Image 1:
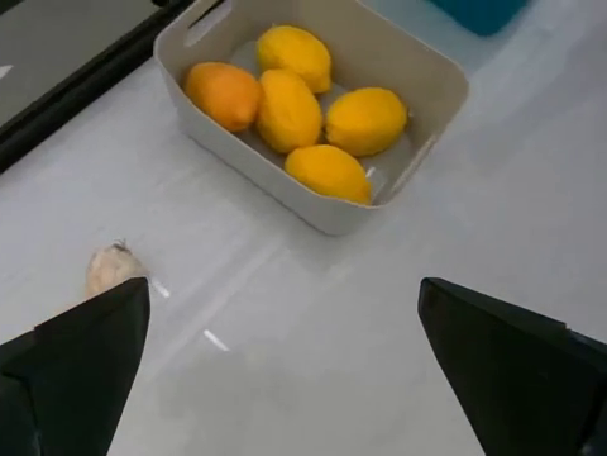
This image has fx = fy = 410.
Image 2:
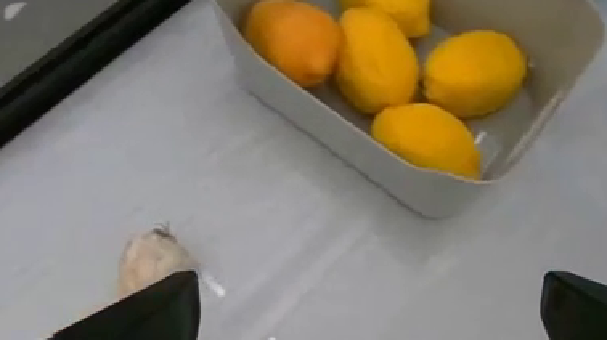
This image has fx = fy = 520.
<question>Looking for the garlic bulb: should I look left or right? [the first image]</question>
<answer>left</answer>
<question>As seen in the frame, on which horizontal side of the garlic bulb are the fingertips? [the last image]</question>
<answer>right</answer>
